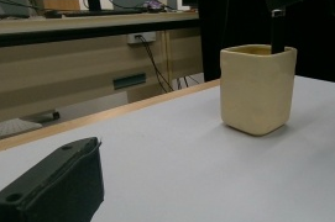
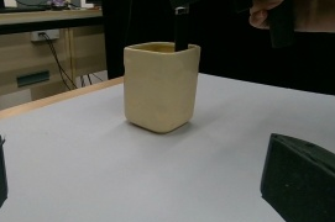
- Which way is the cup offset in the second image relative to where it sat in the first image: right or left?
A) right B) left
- B
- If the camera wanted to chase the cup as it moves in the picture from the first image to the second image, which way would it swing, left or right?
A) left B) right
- A
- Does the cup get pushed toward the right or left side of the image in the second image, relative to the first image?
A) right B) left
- B
